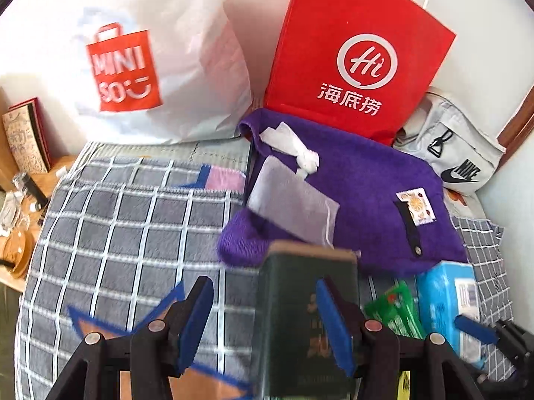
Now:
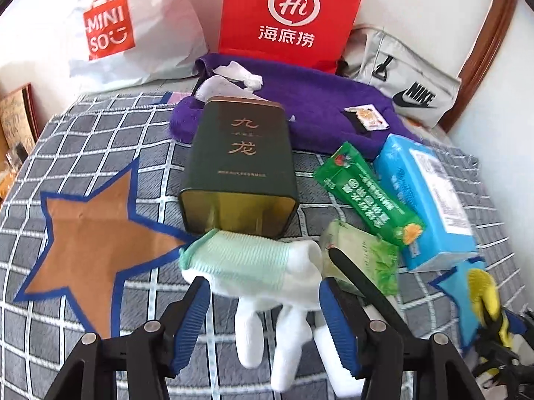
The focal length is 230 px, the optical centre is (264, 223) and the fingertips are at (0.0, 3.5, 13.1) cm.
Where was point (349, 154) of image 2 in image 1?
[402, 294]
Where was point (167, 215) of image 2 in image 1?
[227, 366]
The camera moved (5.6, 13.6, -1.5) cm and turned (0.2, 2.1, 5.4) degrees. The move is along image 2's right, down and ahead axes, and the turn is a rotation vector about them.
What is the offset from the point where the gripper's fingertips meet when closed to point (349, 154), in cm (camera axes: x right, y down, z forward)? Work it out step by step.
In image 1: (402, 294)
Lens distortion: too large to triangulate
Depth by eye ≈ 22.2 cm
Right of the camera ≈ 9.0 cm
Down from the camera ≈ -7.3 cm
Offset = (right, down, depth) - fingertips = (9.0, -7.3, 22.2) - (0.0, 3.5, 13.1) = (9.0, -10.8, 9.1) cm
Between the fingers? no
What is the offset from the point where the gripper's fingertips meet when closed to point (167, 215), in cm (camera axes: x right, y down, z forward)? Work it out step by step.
In image 1: (227, 366)
Lens distortion: too large to triangulate
Depth by eye ≈ 18.5 cm
Right of the camera ≈ -8.4 cm
Down from the camera ≈ -0.7 cm
Offset = (right, down, depth) - fingertips = (-8.4, -0.7, 18.5) - (0.0, 3.5, 13.1) = (-8.4, -4.2, 5.4) cm
Between the fingers? no
